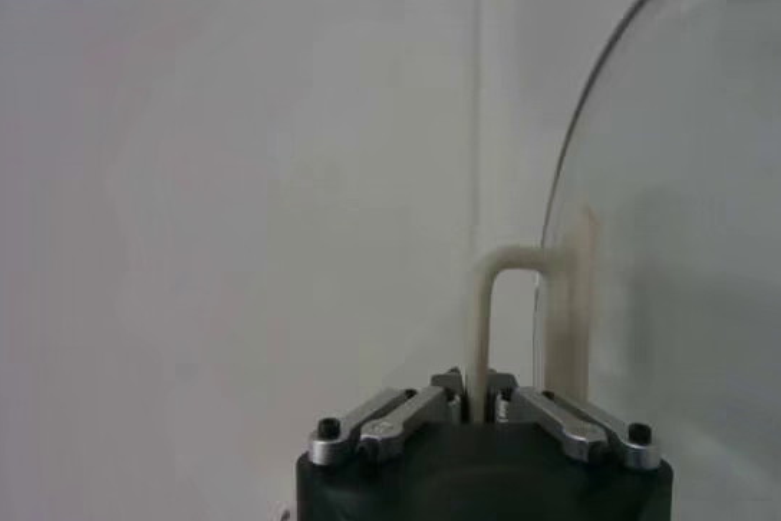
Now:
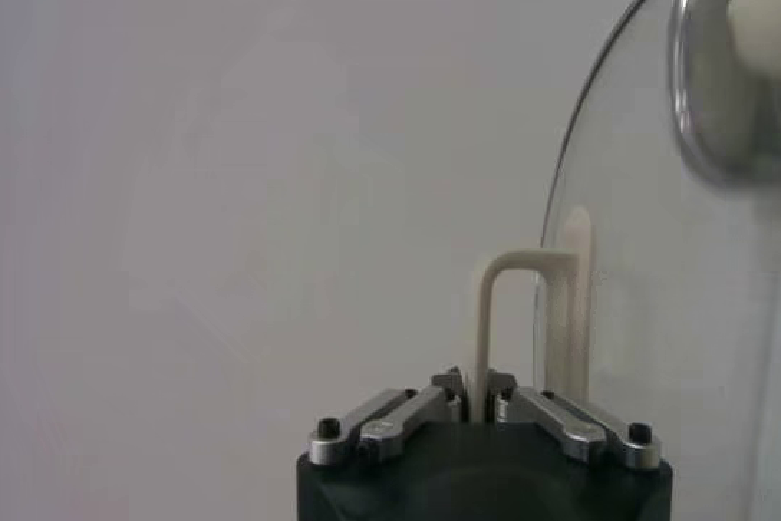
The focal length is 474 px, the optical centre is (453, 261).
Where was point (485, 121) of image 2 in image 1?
out of view
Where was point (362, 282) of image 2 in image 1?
[14, 117]
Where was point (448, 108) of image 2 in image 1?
out of view
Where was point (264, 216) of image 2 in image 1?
out of view
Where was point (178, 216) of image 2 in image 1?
out of view
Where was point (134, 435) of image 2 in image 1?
out of view
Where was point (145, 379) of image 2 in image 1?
out of view
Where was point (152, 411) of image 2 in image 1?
out of view
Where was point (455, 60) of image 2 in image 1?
out of view
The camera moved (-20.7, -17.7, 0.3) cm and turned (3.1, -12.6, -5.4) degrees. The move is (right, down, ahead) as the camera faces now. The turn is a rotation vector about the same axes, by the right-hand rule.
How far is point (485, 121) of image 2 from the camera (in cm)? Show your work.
Match in image 1: out of view, so can't triangulate
Depth ~ 54.0 cm
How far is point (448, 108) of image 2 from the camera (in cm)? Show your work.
Match in image 1: out of view, so can't triangulate
Depth ~ 54.2 cm
